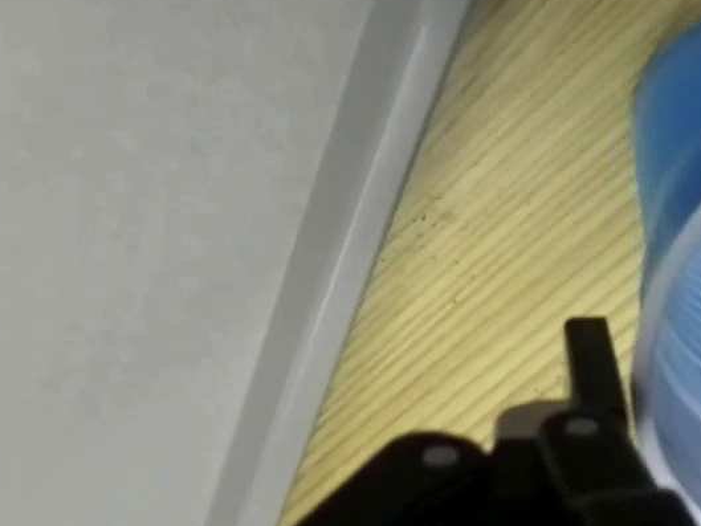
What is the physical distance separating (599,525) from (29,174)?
20.7cm

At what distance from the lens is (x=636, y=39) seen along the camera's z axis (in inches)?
9.18

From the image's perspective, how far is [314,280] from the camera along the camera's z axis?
0.262 meters

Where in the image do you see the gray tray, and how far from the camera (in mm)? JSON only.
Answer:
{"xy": [98, 248], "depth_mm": 273}

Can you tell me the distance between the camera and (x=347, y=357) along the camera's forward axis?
28.9 cm

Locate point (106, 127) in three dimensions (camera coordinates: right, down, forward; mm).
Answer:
(-59, -34, 256)

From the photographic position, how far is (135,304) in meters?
0.282

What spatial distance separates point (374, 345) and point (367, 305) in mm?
14

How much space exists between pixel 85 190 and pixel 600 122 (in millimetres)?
134

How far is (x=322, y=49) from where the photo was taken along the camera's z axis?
0.786 ft

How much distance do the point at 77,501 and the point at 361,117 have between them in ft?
0.533

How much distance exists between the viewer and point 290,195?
261 mm

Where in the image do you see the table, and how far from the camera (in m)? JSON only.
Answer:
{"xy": [509, 248], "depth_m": 0.266}

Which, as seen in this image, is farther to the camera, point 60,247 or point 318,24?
point 60,247

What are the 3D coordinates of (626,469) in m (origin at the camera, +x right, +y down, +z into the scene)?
(0.032, 0.024, 0.110)

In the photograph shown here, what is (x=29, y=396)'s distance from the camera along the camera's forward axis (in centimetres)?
30.2

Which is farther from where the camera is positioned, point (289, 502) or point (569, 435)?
point (289, 502)

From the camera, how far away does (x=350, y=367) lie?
291 millimetres
